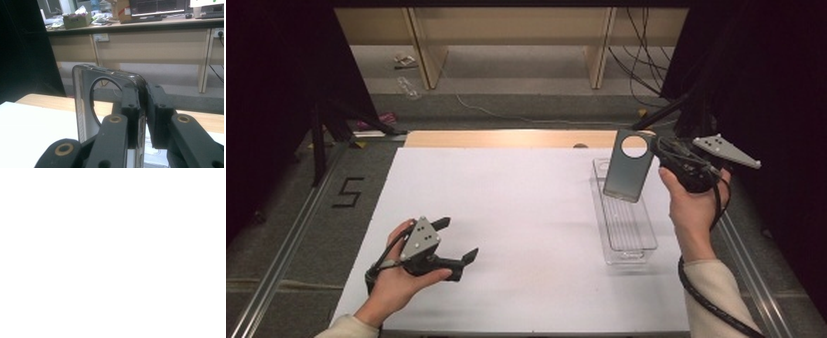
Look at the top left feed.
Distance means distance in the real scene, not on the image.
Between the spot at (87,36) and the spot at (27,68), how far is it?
2.3 feet

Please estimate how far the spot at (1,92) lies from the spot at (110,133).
5.2 feet

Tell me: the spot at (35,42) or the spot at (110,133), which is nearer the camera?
The spot at (110,133)

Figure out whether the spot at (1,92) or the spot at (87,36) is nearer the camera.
The spot at (1,92)

